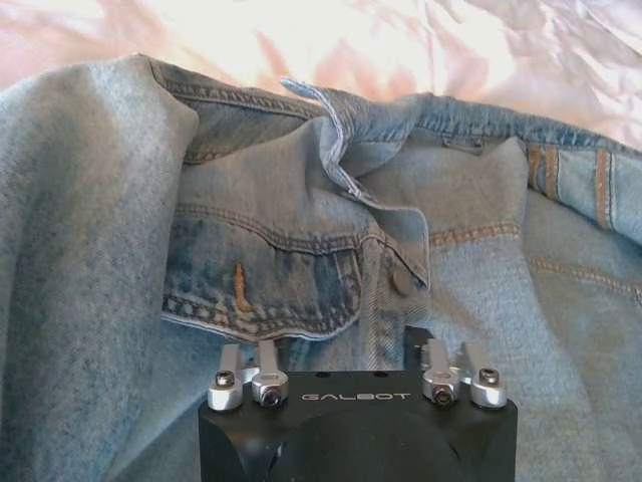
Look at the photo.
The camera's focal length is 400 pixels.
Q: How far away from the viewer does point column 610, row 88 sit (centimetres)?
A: approximately 66.5 cm
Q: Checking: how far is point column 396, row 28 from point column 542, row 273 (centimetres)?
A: approximately 36.4 cm
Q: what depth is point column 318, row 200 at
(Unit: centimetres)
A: approximately 26.1 cm
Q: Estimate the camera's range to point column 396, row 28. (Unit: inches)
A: approximately 19.7 in
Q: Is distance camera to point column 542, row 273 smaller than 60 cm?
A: yep
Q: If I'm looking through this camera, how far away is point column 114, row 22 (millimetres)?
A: approximately 340 mm
